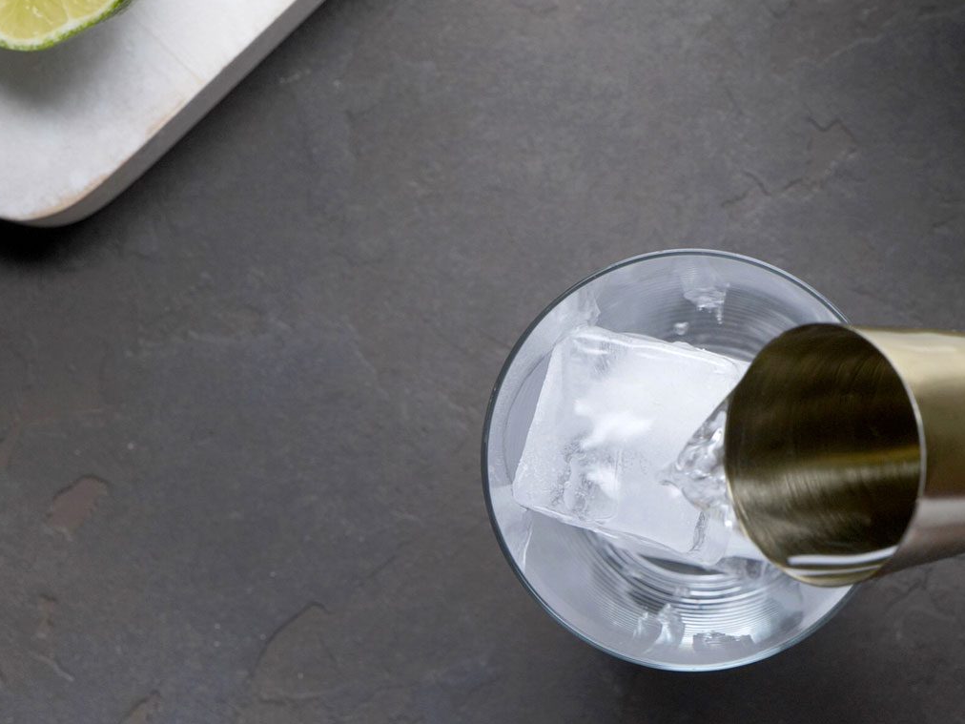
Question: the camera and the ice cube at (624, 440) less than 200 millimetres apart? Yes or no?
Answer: No

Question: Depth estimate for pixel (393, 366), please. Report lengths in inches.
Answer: It's about 17.3 inches away.

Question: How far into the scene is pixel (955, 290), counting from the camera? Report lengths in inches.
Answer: It's 17.2 inches away.

